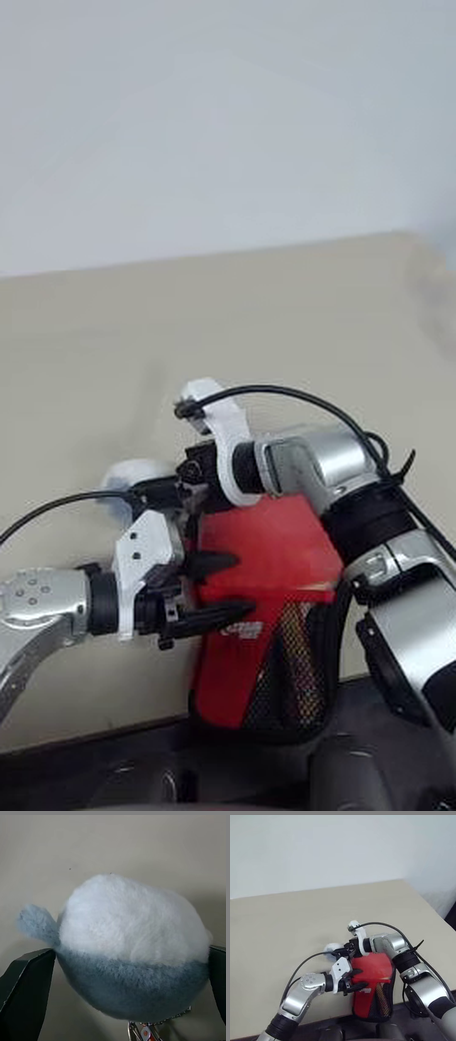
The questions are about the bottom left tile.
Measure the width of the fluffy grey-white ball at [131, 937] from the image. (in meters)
Approximately 0.066 meters.
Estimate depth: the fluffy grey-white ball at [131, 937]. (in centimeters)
Maybe 8.3 centimeters.
